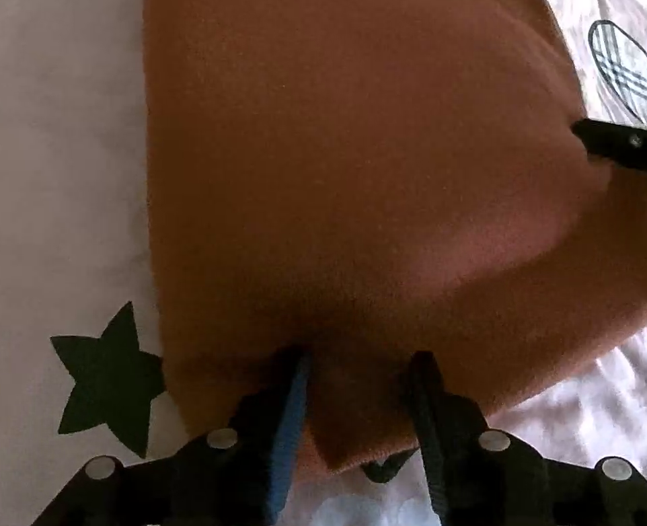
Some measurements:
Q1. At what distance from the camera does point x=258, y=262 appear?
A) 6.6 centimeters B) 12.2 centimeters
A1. B) 12.2 centimeters

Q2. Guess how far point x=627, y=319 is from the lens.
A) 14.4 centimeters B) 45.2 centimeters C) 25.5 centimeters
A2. A) 14.4 centimeters

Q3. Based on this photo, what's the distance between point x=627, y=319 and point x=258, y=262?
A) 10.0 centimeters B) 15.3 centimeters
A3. B) 15.3 centimeters

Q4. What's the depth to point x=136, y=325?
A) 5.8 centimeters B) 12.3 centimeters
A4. B) 12.3 centimeters

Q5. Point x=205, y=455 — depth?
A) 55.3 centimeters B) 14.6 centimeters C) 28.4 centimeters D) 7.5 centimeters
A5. D) 7.5 centimeters

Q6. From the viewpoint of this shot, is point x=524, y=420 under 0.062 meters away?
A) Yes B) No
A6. B) No

